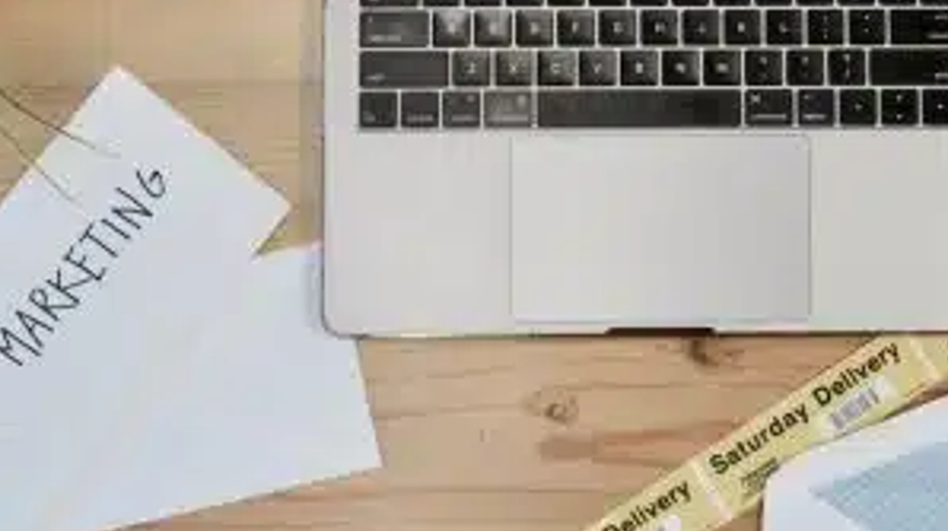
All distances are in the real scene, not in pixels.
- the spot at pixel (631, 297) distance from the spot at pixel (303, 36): 0.2 metres
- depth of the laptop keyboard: 1.5 metres
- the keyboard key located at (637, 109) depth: 1.5 metres
